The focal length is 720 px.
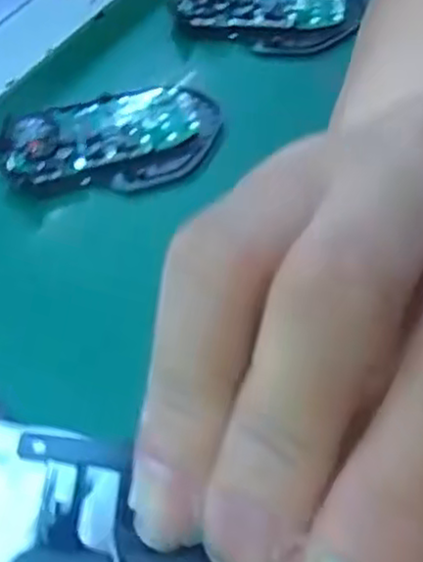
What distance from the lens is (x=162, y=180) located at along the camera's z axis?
36.4 centimetres

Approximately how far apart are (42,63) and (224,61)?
113 mm

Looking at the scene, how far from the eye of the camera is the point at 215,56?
42.3cm

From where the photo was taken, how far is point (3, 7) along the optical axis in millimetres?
474

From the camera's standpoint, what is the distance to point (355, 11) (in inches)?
16.59

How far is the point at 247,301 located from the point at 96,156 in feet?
0.892

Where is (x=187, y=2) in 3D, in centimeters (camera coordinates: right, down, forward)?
(-1.5, -17.2, 43.1)

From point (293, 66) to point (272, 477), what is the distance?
343mm

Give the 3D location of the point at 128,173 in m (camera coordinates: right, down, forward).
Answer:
(-0.043, -0.056, 0.364)

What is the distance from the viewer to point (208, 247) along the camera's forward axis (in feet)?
0.354

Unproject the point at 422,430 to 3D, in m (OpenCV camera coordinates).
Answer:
(0.028, 0.020, 0.099)

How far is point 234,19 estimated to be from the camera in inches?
16.64

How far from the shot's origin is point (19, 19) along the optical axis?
0.461 metres

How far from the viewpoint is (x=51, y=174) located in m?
0.363

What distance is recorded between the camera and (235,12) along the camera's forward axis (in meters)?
0.423
